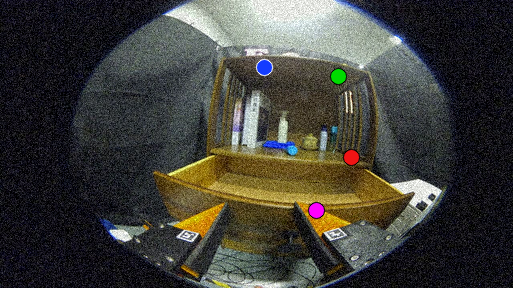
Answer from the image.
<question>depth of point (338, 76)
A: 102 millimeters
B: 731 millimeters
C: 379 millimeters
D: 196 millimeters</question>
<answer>C</answer>
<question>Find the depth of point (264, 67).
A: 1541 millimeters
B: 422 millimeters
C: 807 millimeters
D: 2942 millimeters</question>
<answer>B</answer>
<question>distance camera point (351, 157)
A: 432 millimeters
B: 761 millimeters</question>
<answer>A</answer>
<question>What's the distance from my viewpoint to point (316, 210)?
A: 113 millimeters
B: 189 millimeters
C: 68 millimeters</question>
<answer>A</answer>
